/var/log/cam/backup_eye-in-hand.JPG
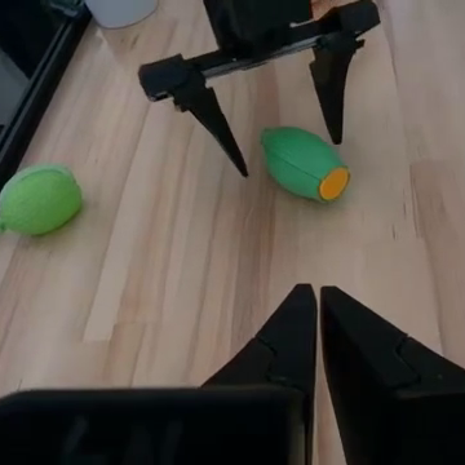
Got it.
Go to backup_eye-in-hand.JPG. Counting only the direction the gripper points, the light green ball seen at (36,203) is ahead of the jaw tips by 241mm.
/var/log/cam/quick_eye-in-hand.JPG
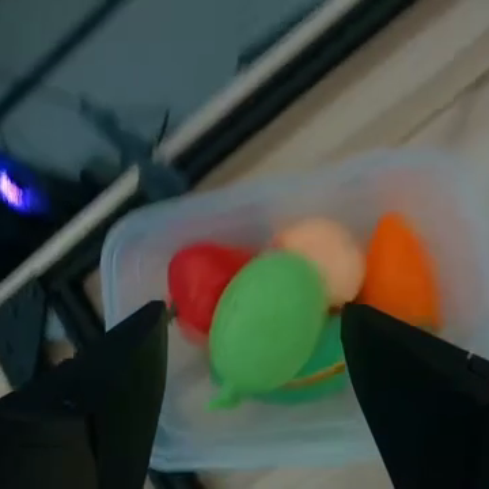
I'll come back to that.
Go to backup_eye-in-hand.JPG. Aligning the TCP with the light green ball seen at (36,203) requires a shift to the left.
